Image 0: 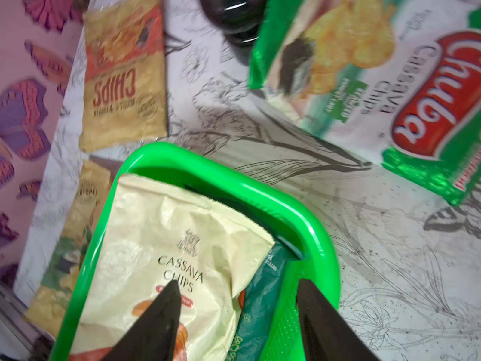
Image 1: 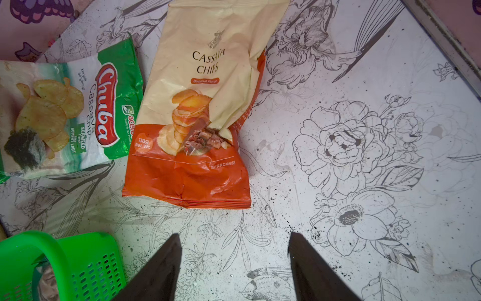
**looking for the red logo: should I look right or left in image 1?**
Left

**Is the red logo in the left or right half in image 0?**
Right

